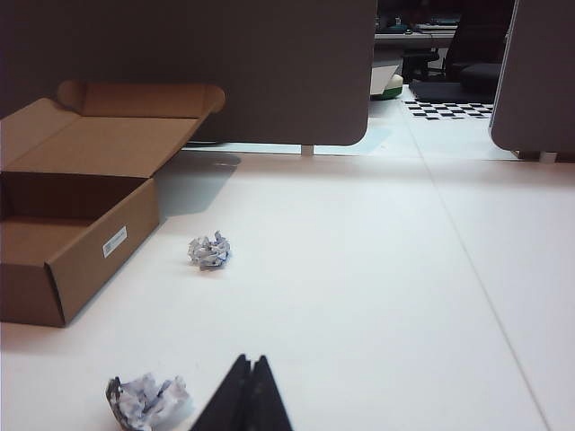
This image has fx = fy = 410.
### Could you tell me the width of the small whitish ball at pixel (208, 250)?
0.043 m

### Who's farther from the camera here, the printed ball at pixel (149, 400) or the small whitish ball at pixel (208, 250)?
The small whitish ball

### Tell me the distance between the small whitish ball at pixel (208, 250) and the printed ball at pixel (149, 400).
0.170 m

